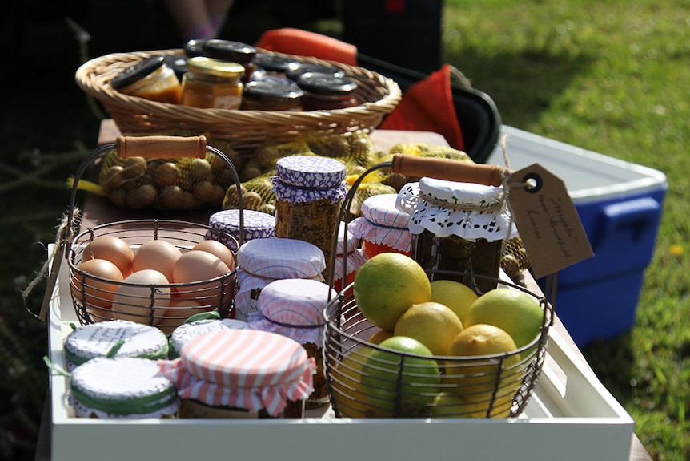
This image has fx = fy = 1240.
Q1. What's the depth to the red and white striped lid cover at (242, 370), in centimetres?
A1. Estimated at 99.5 cm.

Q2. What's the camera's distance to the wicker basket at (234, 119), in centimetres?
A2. I'd estimate 162.5 cm.

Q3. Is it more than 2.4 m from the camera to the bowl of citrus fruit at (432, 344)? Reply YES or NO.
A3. NO

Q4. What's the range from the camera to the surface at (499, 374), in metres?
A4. The surface at (499, 374) sits about 1.026 m away.

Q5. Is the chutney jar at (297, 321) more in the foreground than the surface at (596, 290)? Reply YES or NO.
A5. YES

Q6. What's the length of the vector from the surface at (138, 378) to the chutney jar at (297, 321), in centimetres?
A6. roughly 15.6 cm

